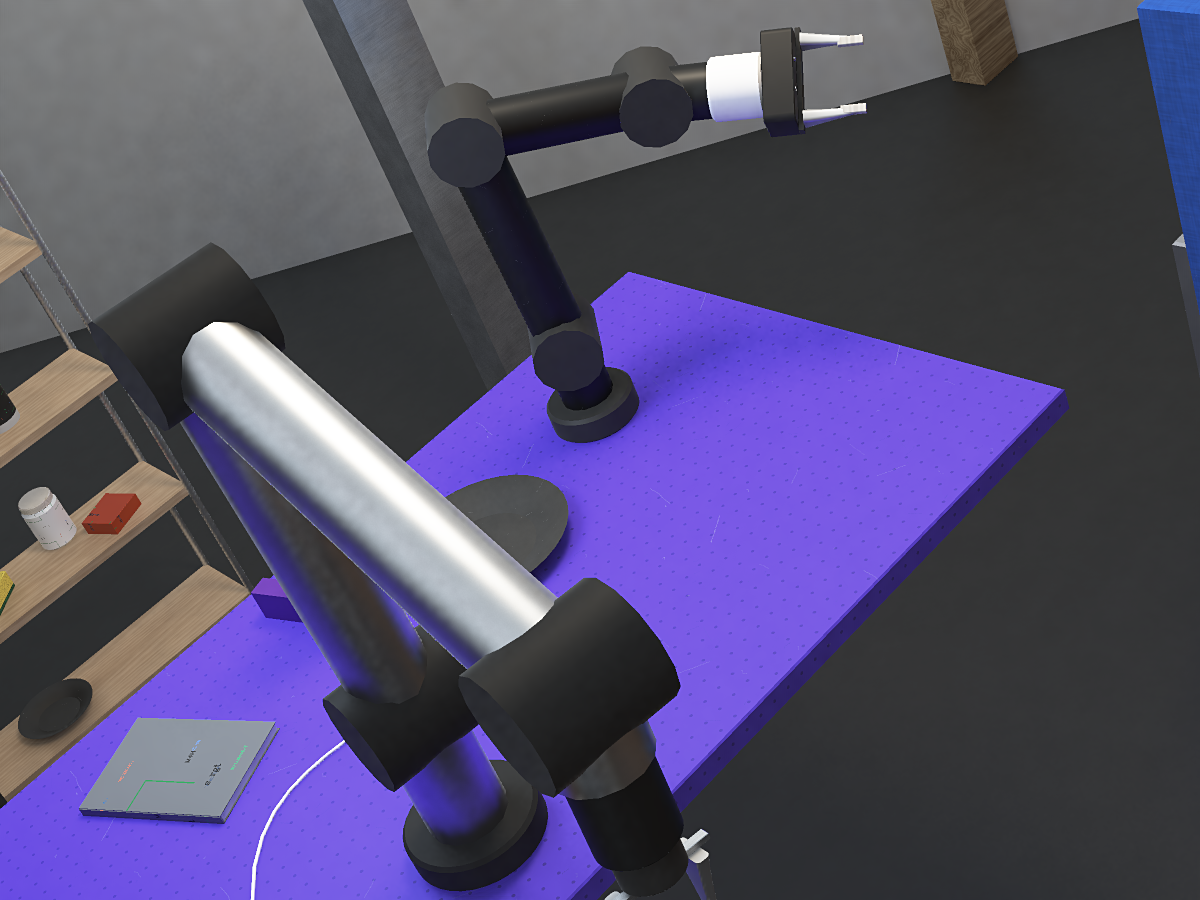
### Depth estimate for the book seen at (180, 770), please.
7.0 ft

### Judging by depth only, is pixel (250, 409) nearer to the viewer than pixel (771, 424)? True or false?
true

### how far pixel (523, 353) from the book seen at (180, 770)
5.6 ft

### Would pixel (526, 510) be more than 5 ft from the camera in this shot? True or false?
true

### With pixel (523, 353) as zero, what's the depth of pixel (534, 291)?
-4.8 ft

